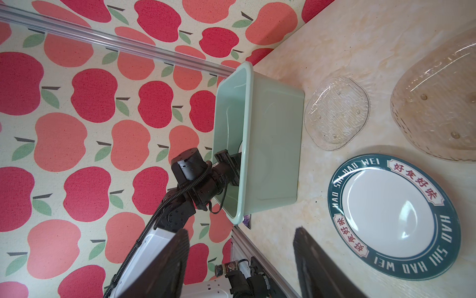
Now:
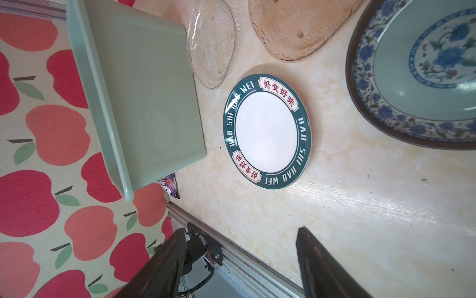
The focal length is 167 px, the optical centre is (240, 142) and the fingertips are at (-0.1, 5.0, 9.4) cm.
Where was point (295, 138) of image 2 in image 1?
[430, 233]
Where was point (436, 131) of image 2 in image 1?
out of view
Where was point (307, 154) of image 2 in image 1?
[450, 258]
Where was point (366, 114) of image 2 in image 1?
out of view
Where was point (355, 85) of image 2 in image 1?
out of view
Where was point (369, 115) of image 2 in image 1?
out of view
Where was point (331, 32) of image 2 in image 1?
out of view
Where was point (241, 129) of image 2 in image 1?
[353, 196]
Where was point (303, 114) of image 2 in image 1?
[451, 213]
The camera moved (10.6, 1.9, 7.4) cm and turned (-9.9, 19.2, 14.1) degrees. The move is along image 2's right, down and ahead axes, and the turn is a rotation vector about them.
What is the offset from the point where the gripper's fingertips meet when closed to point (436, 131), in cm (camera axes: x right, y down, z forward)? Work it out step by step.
In image 1: out of view, so can't triangulate
Estimated depth ≈ 14.9 cm
Right of the camera ≈ 17.6 cm
Down from the camera ≈ -0.8 cm
Offset = (right, down, depth) − fingertips = (17.6, -0.8, 14.9) − (-0.1, 5.0, 9.4) = (17.7, -5.8, 5.5) cm
Between the fingers? no
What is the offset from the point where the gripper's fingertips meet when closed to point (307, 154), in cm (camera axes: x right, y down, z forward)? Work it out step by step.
In image 1: (450, 258)
Lens distortion: small
Corrected for the turn = (450, 258) rotated by (9.9, -19.2, -14.1) degrees = (349, 165)
Shift in x = 349 − 307 = 42 px
Pixels from centre = 349 − 240 = 109 px
Depth = (focal length × move right − pixels from centre × move ahead) ÷ shift = (167 × 10.6 − 109 × 7.4) ÷ 42 = (1770.2 − 806.6) ÷ 42 = 963.6 ÷ 42 = 22.9 cm
Right of the camera = (x − centre x) × depth ÷ focal length = (307 − 240) × 22.9 ÷ 167 = 9.2 cm
Down from the camera = (y − centre y) × depth ÷ focal length = (154 − 142) × 22.9 ÷ 167 = 1.6 cm
Offset = (right, down, depth) − fingertips = (9.2, 1.6, 22.9) − (-0.1, 5.0, 9.4) = (9.3, -3.4, 13.5) cm
Between the fingers? no
